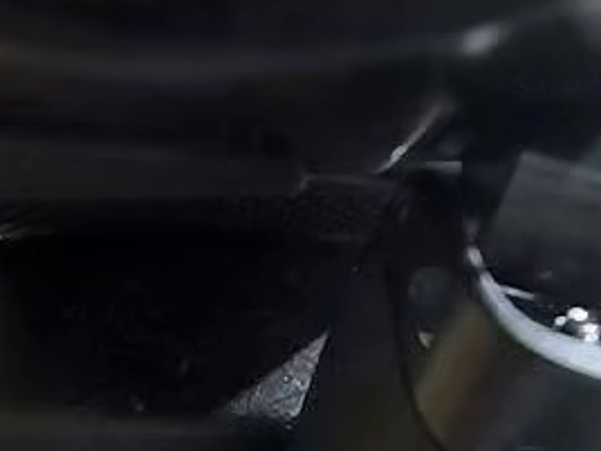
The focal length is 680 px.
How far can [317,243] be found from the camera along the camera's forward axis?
9.6cm

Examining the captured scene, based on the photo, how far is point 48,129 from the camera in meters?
0.074

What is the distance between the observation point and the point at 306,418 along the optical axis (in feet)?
0.261

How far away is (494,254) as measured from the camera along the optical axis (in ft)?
0.232

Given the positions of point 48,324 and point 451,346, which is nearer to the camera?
point 451,346

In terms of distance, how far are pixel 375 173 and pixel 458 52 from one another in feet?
0.050

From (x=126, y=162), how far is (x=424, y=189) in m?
0.033

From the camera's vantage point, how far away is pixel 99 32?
68 mm

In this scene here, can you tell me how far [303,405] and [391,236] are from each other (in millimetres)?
23

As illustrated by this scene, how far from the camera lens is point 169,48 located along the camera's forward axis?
69 millimetres

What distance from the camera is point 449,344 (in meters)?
0.065

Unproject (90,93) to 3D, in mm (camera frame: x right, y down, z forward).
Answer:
(-21, -13, 71)

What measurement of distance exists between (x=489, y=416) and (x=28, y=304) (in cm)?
7.0

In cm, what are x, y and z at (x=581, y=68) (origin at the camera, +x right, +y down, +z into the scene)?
(2.6, -1.4, 7.2)

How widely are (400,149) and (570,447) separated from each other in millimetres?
35

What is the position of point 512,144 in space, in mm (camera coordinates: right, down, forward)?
(21, -8, 73)

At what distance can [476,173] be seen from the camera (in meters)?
0.074

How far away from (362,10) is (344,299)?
3.2 centimetres

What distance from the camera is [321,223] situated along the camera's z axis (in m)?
0.092

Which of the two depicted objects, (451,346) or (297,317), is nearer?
(451,346)
